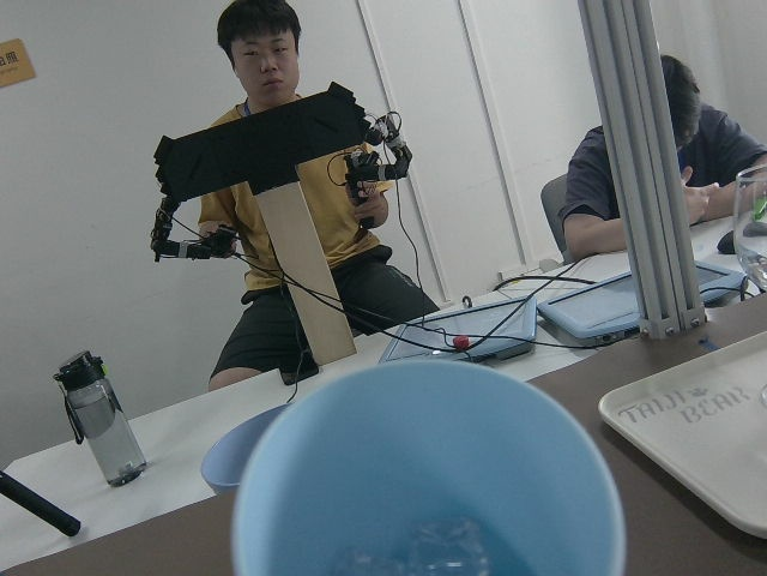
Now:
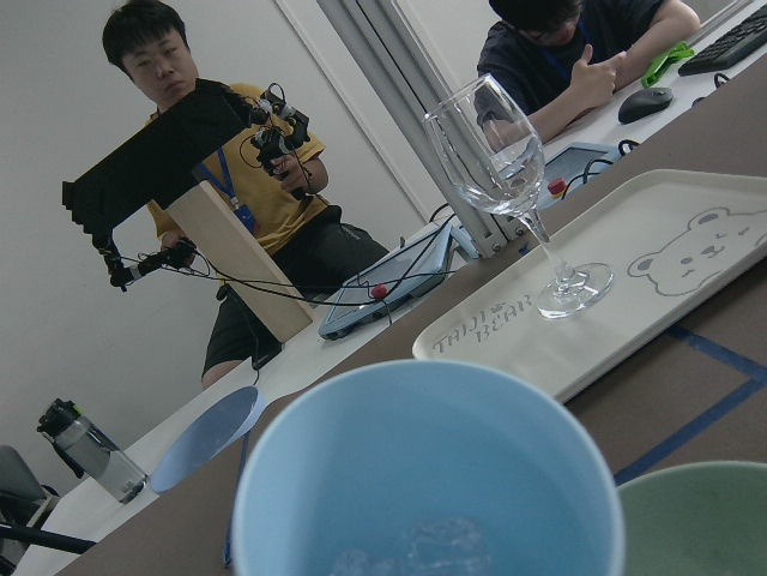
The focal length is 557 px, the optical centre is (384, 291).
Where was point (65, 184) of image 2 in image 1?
[165, 138]
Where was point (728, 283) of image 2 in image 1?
out of view
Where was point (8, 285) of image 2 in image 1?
[9, 221]
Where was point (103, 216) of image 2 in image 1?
[191, 182]
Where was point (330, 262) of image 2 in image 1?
[378, 299]
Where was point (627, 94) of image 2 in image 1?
[718, 230]
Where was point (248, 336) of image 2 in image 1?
[273, 348]
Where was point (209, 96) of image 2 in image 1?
[338, 102]
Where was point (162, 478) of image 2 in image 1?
[211, 471]
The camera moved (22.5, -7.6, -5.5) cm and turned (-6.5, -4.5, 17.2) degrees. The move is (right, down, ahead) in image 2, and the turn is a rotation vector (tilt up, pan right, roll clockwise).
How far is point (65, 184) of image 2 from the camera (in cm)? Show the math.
Match in image 1: (165, 138)
Lens distortion: small
Corrected for the turn = (165, 138) rotated by (6.5, 4.5, -17.2) degrees = (163, 141)
Parallax in x = 163 − 65 = 98 px
Pixels from centre = 163 − 384 = -221 px
Depth = (focal length × move right − pixels from centre × move ahead) / parallax = (557 × 22.5 − (-221) × (-5.5)) / 98 = (12532.5 − 1215.5) / 98 = 11317 / 98 = 115.5 cm
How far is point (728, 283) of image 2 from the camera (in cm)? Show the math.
Match in image 1: out of view, so can't triangulate
Depth ≈ 37.1 cm
